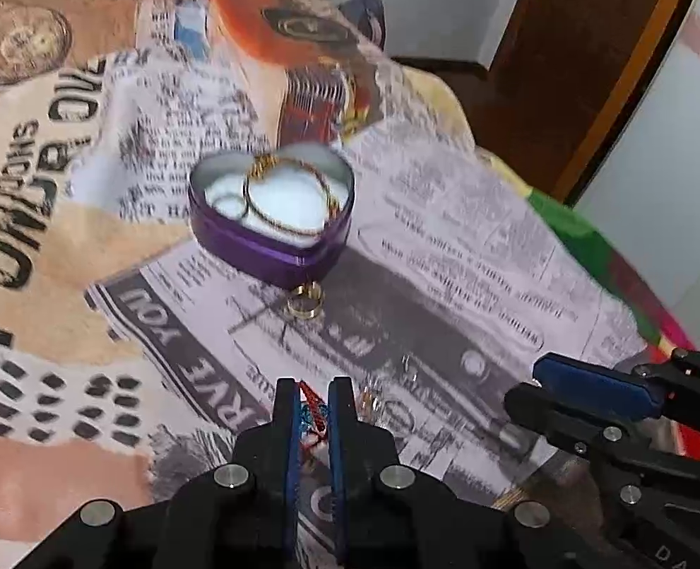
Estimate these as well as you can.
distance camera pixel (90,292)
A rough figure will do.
19 cm
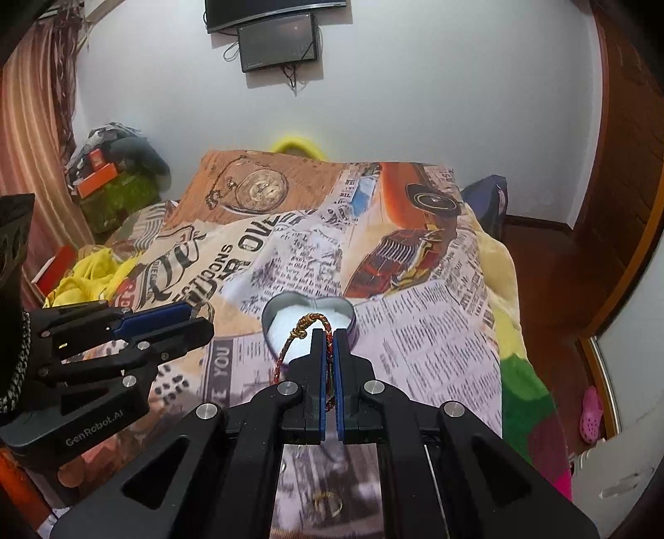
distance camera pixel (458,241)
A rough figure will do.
40 cm
